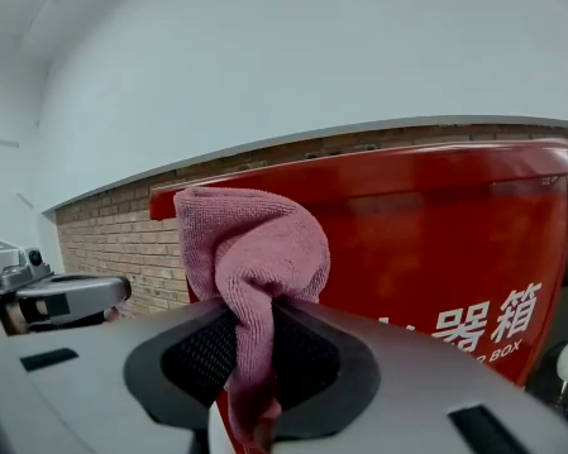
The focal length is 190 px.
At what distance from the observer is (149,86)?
0.51 metres

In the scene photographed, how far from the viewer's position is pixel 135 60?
498 millimetres

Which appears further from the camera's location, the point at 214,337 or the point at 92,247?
the point at 92,247

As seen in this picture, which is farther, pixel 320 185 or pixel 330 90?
pixel 330 90

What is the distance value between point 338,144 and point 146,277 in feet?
3.54

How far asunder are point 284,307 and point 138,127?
0.84 meters

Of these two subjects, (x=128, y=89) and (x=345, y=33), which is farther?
(x=128, y=89)

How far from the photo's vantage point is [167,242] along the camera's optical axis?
776 millimetres

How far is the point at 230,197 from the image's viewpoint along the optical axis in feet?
0.31

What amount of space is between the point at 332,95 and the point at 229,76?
32.0 cm

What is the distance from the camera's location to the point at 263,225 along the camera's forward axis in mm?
99

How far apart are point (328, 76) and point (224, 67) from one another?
1.072 ft

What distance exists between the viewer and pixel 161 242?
0.78 metres

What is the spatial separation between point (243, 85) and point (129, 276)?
3.682 ft

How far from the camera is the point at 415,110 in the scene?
0.41 m

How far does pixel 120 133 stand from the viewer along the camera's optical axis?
1.891ft

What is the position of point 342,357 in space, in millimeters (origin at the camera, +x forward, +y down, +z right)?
(57, 42, 19)

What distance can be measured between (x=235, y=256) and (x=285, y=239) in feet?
0.08

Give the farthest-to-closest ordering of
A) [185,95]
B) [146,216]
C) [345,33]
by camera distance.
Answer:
[146,216]
[185,95]
[345,33]

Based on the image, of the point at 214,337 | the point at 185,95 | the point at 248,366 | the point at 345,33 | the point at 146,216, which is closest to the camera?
the point at 214,337

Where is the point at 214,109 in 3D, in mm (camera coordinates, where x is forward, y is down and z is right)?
(494, -361, -209)

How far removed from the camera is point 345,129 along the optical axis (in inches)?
18.14

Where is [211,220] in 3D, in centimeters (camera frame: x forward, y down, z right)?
(9.4, -0.3, -3.7)
